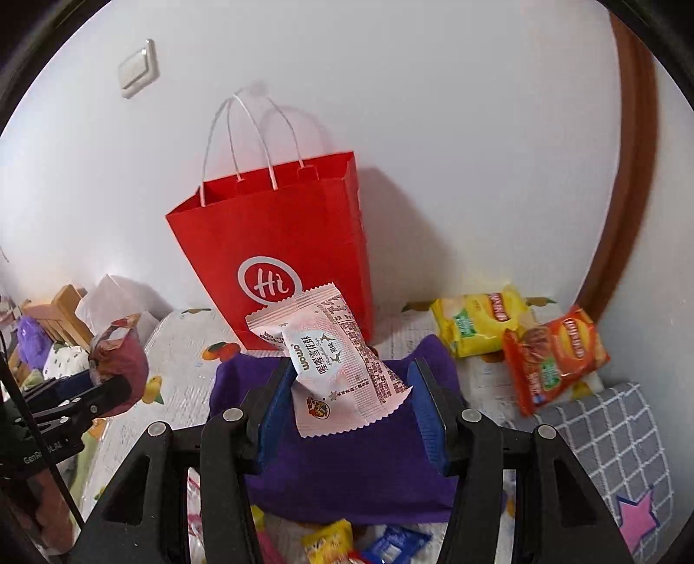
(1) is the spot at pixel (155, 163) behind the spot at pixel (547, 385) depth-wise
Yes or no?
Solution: Yes.
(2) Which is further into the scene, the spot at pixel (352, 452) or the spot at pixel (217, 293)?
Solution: spot at pixel (217, 293)
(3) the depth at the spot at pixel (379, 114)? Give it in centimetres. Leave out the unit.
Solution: 28.3
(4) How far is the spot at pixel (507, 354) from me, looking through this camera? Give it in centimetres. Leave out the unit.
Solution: 32.7
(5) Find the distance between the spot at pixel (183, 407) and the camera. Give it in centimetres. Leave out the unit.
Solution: 35.3
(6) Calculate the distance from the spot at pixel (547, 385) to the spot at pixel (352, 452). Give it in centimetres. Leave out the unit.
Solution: 27.1
